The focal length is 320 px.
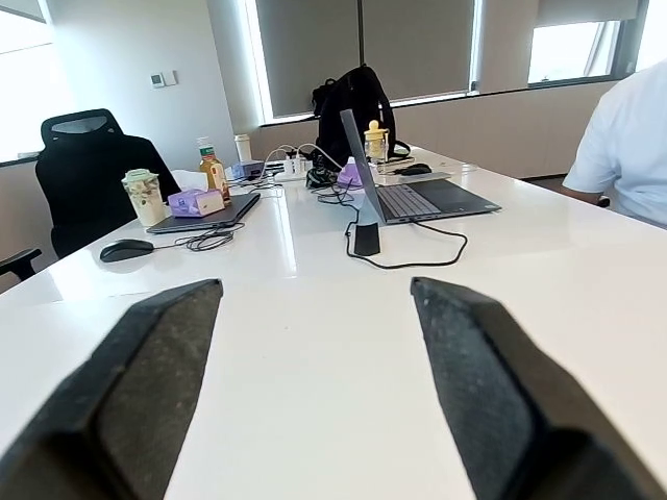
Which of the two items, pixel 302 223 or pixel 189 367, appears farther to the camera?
pixel 302 223

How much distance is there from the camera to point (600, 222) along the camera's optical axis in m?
0.564

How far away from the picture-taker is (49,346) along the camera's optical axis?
0.410 meters

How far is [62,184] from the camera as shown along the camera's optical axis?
4.244ft

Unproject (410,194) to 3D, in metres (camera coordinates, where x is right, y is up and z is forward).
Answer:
(0.229, 0.197, 0.849)

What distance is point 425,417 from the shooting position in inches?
10.02

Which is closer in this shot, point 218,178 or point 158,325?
point 158,325

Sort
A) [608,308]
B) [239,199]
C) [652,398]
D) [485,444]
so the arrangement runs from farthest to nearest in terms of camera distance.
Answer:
[239,199]
[608,308]
[652,398]
[485,444]

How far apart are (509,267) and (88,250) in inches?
35.29

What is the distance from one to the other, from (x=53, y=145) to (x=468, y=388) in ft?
5.672

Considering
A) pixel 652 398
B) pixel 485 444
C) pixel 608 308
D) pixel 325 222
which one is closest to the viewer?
pixel 485 444

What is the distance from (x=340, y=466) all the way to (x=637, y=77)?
99.4cm

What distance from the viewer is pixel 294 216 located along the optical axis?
2.718ft

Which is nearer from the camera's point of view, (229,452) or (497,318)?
(497,318)

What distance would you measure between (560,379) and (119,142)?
167.5 cm

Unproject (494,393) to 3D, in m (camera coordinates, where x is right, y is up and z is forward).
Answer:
(0.033, -0.024, 0.061)

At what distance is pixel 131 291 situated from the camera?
53.4cm

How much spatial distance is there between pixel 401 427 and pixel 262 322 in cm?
21.5

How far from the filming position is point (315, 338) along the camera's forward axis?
1.185ft

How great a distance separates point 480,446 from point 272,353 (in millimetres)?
302

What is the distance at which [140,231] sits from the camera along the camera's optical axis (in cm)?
85.2

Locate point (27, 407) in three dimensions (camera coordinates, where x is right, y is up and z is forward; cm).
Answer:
(-29.8, -14.1, 31.3)

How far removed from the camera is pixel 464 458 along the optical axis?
7.1 cm
